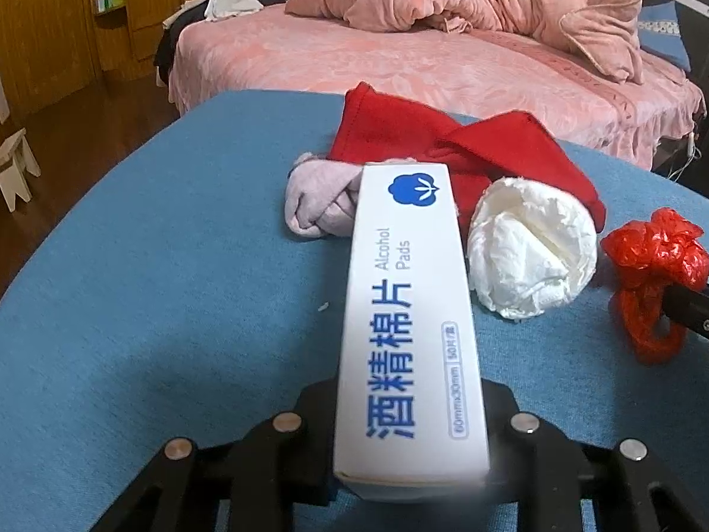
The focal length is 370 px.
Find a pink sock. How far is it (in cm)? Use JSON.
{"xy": [318, 202], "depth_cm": 16.0}
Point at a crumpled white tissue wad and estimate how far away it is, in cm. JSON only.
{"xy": [529, 250], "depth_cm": 14.0}
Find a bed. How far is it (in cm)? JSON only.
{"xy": [432, 60], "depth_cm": 57.4}
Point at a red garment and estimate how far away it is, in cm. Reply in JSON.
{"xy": [451, 146], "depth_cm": 17.4}
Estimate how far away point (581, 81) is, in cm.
66.9
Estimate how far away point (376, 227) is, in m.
0.108
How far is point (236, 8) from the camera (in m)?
0.933
